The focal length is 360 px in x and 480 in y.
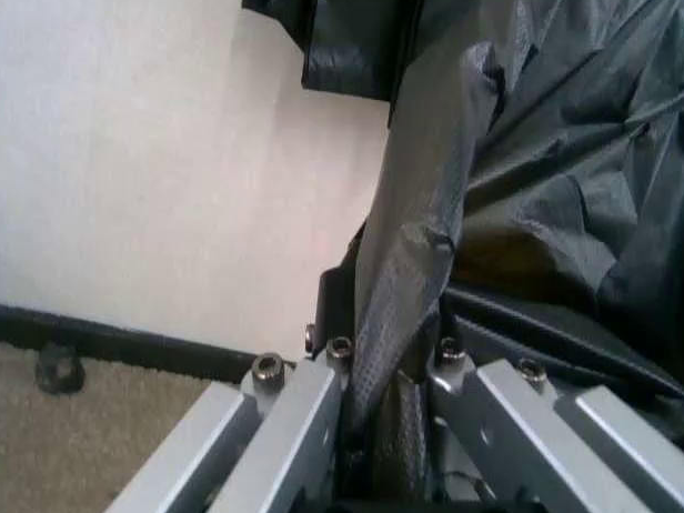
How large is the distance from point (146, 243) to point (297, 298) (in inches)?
7.66

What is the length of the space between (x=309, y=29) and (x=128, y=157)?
0.208 m

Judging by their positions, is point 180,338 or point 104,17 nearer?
point 104,17

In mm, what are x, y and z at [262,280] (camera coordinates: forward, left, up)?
(476, 104, -24)

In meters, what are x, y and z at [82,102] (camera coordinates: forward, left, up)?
(0.323, 0.233, 0.104)

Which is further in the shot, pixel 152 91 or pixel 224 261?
pixel 224 261

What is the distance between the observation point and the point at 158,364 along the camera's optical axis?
505mm

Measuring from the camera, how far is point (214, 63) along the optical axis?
328mm

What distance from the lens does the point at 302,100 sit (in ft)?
1.186

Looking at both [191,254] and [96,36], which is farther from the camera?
[191,254]

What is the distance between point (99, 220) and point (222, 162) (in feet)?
0.470

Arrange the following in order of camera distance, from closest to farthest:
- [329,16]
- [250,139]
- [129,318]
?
[329,16], [250,139], [129,318]

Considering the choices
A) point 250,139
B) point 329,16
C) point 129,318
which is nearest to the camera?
point 329,16

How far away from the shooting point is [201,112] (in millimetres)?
348

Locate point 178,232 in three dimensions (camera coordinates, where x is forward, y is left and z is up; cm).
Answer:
(41.3, 18.7, 2.0)

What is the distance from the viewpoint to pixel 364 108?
37.8cm

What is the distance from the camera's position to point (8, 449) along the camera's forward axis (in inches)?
15.13

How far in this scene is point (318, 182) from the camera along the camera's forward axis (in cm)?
41.4

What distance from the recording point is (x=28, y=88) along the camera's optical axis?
310 mm

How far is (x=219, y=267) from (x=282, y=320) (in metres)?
0.116

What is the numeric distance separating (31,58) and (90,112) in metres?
0.047

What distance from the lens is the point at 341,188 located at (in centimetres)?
42.4

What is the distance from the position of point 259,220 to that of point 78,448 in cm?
29.1
